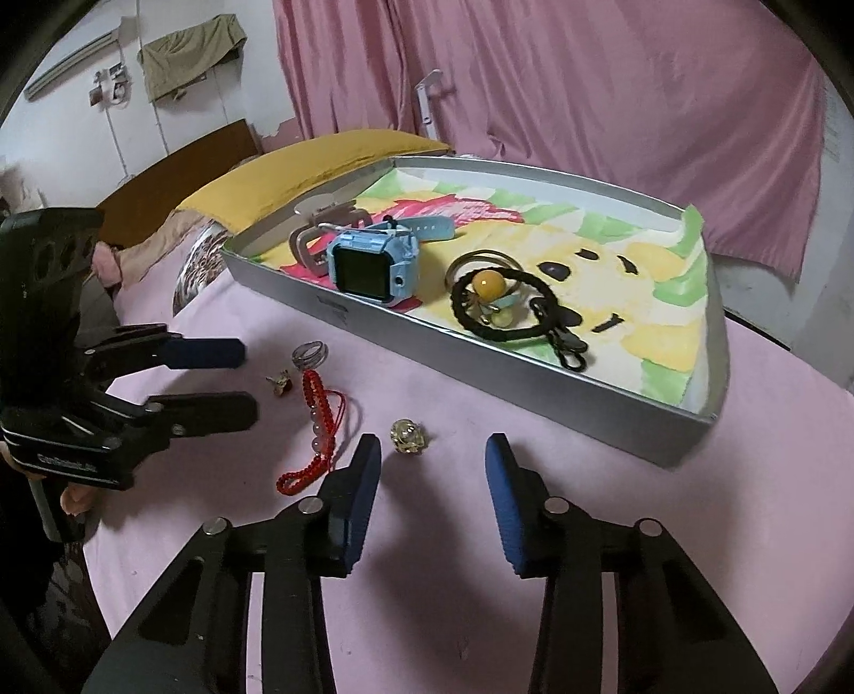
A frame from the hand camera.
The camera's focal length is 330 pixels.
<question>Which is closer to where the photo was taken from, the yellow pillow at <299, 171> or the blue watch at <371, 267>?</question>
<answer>the blue watch</answer>
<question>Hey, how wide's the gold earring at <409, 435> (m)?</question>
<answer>0.015 m</answer>
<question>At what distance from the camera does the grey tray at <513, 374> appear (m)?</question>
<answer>0.123 m</answer>
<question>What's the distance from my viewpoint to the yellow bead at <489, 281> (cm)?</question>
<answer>16.2 cm</answer>
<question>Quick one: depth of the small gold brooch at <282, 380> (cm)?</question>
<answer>16.7 cm</answer>
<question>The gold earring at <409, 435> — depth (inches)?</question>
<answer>5.3 in</answer>
